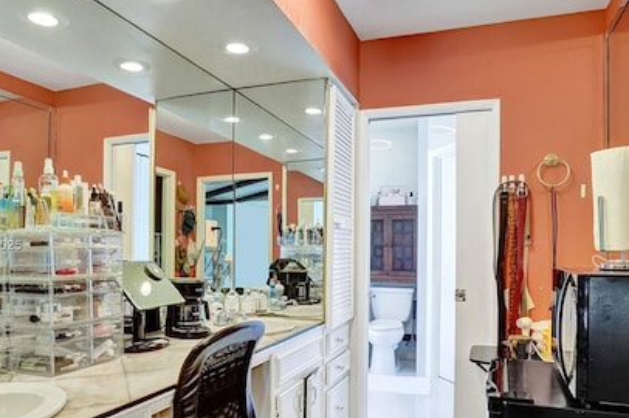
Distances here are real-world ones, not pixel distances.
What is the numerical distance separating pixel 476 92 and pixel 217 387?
2.41 meters

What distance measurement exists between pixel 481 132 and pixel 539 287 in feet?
3.44

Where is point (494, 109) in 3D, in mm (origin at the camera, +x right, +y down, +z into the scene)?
(1142, -622, 2905)

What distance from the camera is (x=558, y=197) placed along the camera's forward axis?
9.02 feet

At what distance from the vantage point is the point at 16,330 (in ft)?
4.78

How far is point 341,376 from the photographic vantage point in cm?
281

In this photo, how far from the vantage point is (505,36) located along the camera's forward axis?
115 inches

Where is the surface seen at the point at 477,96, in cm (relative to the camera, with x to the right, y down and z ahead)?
(105, -71, 295)

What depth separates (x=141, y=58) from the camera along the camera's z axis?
2.18 meters

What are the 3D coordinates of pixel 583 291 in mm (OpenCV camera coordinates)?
(634, 198, 1045)

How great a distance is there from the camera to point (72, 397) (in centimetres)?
118

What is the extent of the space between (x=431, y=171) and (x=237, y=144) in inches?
84.7

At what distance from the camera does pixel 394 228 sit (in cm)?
512

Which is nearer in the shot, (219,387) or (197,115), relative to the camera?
(219,387)

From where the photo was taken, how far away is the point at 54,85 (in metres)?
1.74

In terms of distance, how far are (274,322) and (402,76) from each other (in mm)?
1831

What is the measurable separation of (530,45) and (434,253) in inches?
77.3

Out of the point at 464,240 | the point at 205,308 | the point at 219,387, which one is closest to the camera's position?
the point at 219,387

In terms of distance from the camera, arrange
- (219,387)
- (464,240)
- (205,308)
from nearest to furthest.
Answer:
(219,387), (205,308), (464,240)

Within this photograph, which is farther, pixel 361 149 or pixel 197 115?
pixel 361 149

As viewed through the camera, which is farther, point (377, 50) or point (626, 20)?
point (377, 50)

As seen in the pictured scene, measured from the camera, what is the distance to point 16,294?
1.48 m

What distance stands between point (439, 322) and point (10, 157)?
365cm
